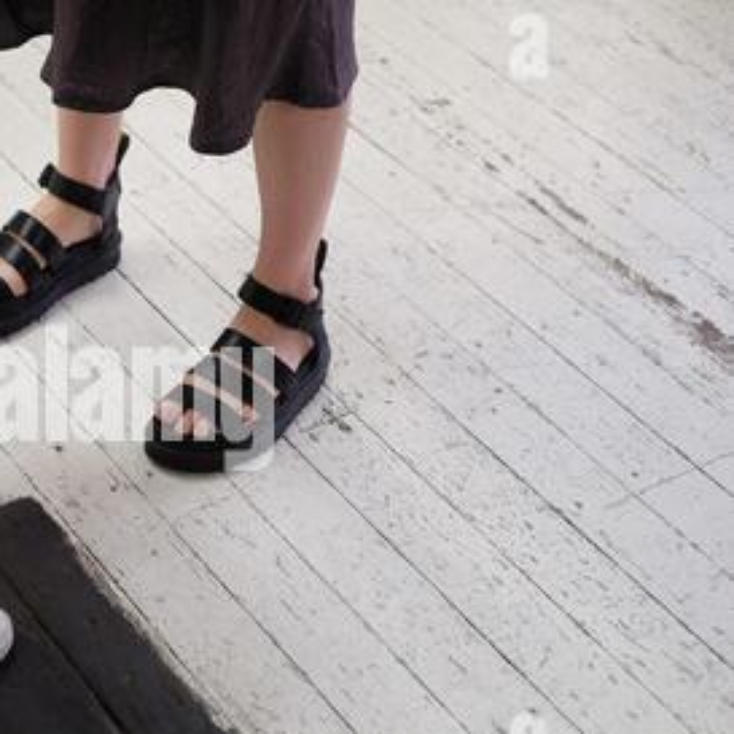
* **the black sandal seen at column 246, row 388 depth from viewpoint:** 164.8 centimetres
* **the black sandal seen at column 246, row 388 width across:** 9.5 centimetres
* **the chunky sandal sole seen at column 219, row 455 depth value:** 161.4 centimetres
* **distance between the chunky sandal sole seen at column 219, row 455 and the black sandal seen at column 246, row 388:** 7.3 centimetres
